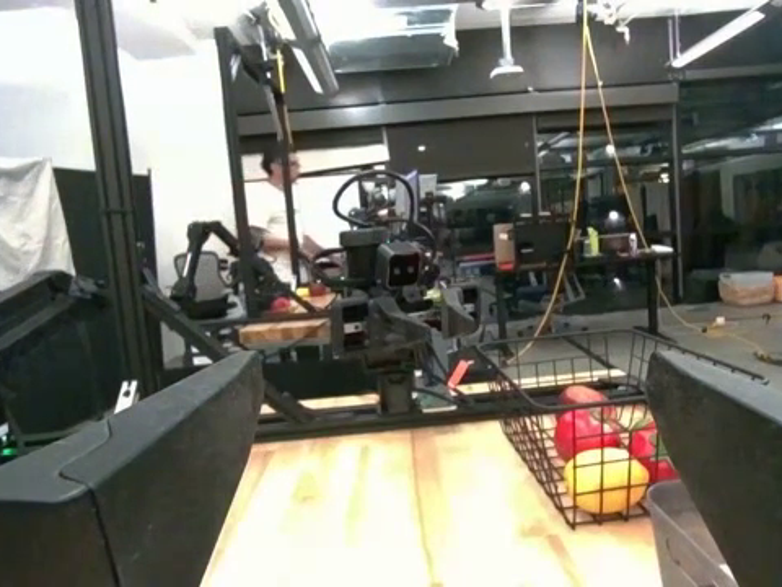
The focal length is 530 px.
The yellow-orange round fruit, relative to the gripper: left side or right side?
I'd say right.
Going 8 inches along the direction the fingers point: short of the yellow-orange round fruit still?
yes
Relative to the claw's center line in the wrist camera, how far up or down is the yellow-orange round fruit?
The yellow-orange round fruit is 10.8 inches down.
